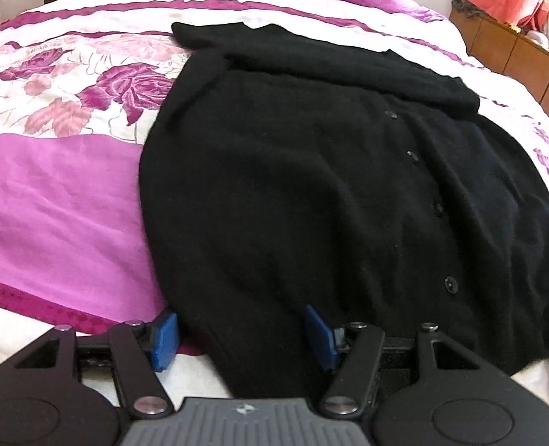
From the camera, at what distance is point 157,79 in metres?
0.25

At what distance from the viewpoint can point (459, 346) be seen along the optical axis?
83 millimetres

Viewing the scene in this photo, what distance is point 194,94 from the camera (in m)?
0.22

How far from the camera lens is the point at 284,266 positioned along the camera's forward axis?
0.15 meters

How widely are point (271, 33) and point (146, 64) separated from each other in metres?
0.22

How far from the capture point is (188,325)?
125 millimetres

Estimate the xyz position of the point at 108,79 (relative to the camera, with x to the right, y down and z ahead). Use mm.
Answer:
(-141, -127, 233)

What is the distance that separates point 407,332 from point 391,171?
0.12 m

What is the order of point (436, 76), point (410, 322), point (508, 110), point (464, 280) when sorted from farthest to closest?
1. point (508, 110)
2. point (436, 76)
3. point (464, 280)
4. point (410, 322)

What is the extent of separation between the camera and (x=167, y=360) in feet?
0.33

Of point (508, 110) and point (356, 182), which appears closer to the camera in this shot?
point (356, 182)

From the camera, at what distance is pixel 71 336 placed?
0.08 meters

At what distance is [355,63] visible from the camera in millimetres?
328

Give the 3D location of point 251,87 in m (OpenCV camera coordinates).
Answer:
(-0.018, -0.115, 0.255)

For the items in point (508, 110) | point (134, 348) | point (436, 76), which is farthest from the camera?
point (508, 110)

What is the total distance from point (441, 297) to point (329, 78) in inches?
9.25

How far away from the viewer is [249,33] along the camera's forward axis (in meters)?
0.38

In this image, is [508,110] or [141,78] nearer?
[141,78]

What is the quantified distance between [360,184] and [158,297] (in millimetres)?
138

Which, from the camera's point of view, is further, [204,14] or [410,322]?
[204,14]

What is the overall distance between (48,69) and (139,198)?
236mm

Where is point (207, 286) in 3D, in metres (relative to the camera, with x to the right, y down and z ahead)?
(-0.029, 0.028, 0.138)

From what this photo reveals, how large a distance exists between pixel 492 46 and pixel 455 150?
218.5cm
